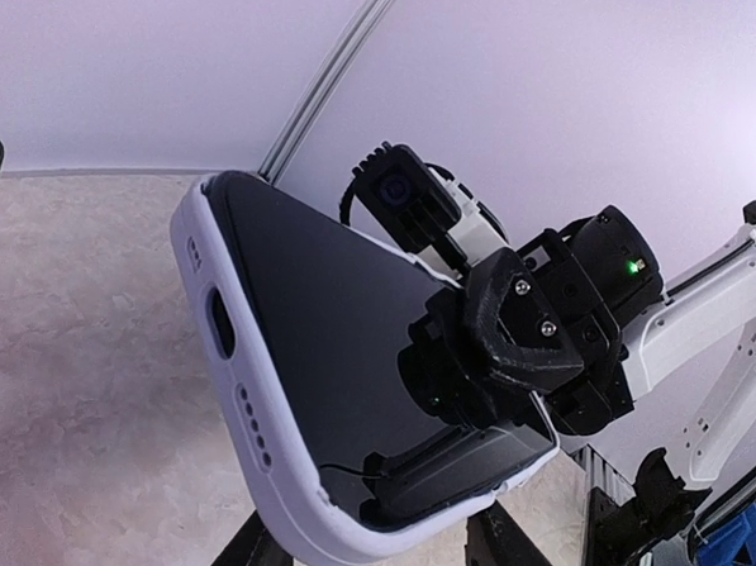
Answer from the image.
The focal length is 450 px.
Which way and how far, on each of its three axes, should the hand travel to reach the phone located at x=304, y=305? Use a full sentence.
Seen from the gripper's frame, the fingertips reach the phone by moving 1.2 cm to the left, 5.4 cm up and 0.2 cm forward.
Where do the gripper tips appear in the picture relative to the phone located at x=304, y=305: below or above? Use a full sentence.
The gripper tips appear below the phone located at x=304, y=305 in the picture.
